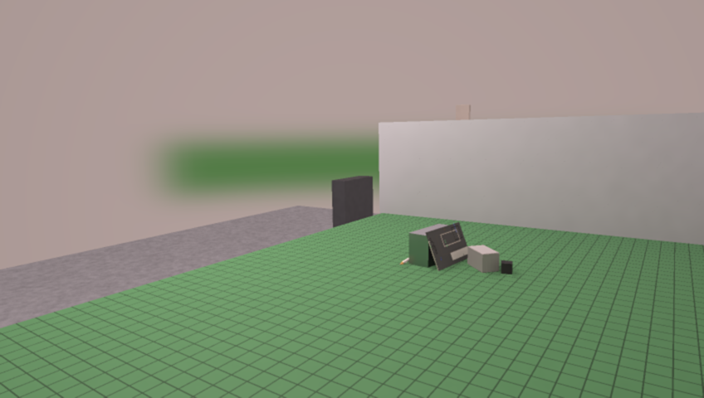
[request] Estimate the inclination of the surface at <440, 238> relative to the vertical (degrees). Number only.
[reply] 22
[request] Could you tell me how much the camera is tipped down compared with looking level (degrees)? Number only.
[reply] 8
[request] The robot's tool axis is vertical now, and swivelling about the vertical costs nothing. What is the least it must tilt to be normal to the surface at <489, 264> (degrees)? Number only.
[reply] 90
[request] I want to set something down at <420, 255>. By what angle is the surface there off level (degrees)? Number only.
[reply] 90
